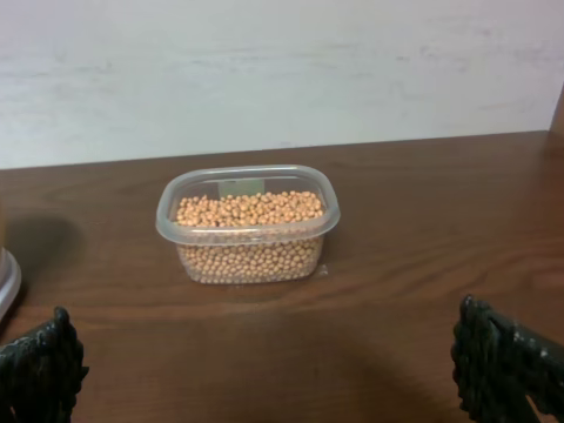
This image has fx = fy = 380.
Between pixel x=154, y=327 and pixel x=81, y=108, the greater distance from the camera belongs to pixel x=81, y=108.
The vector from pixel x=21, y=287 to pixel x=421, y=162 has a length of 526 mm.
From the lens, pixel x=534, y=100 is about 649 mm away.
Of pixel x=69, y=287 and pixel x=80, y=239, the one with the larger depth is pixel x=80, y=239.
